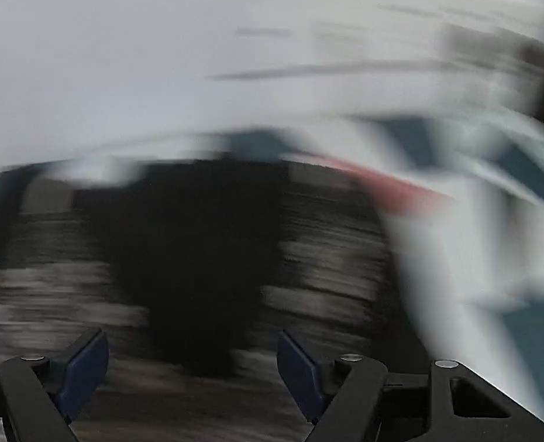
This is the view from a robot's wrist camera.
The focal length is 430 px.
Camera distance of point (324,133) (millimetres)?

approximately 474 millimetres

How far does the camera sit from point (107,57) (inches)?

approximately 16.0 inches

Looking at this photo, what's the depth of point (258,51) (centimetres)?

approximately 44.6 centimetres

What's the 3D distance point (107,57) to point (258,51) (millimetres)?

approximately 159 millimetres

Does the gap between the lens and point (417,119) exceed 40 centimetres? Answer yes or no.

yes

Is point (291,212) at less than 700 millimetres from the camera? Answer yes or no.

yes

